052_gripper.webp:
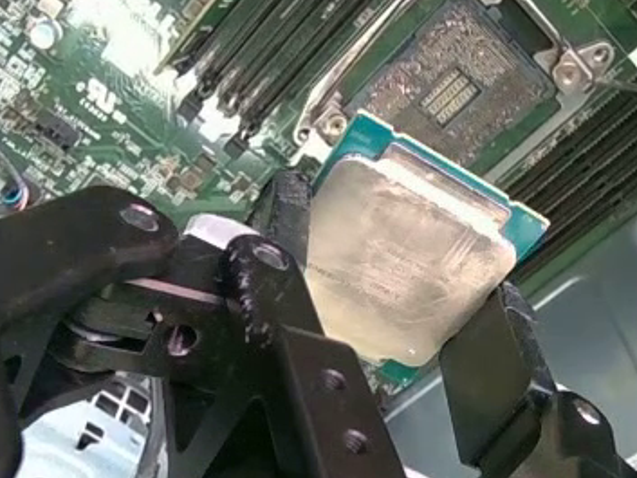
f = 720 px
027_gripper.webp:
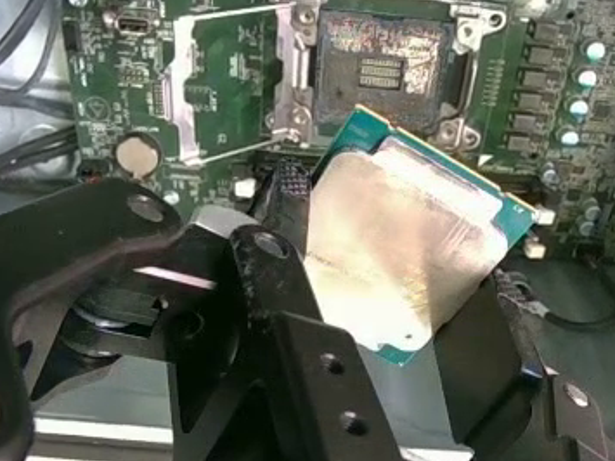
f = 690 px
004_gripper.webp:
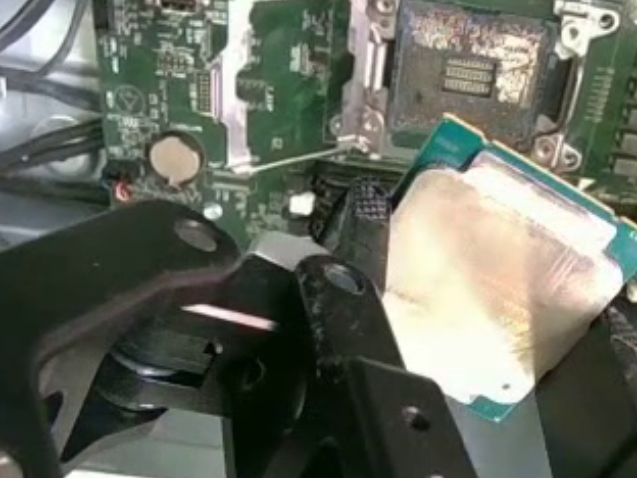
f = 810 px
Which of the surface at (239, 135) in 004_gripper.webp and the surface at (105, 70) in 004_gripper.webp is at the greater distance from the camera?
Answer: The surface at (105, 70) in 004_gripper.webp
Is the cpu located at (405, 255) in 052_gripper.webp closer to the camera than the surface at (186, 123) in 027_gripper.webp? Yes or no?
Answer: Yes
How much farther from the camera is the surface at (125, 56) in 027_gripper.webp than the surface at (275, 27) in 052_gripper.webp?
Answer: 6.9 centimetres
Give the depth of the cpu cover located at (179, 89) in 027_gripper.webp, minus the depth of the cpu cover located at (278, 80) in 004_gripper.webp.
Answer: -5.2 centimetres
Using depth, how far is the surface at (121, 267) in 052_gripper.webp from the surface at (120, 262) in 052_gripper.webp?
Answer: Around 0.1 centimetres
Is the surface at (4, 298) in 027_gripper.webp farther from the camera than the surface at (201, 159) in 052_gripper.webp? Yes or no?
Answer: No
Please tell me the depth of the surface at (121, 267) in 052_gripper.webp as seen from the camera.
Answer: Around 9.7 centimetres
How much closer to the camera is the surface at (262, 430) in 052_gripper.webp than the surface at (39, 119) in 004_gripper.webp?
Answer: 28.3 centimetres
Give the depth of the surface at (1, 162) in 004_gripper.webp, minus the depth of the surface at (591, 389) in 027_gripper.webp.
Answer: 8.6 centimetres
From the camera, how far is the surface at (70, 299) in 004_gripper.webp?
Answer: Around 8.7 centimetres
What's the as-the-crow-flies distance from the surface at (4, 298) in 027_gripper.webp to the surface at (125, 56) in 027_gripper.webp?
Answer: Around 26.6 centimetres
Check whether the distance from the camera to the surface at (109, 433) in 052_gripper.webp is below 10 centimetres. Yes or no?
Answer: No
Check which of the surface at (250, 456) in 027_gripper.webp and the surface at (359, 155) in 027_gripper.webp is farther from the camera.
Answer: The surface at (359, 155) in 027_gripper.webp
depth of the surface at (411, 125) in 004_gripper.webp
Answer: Around 32.6 centimetres
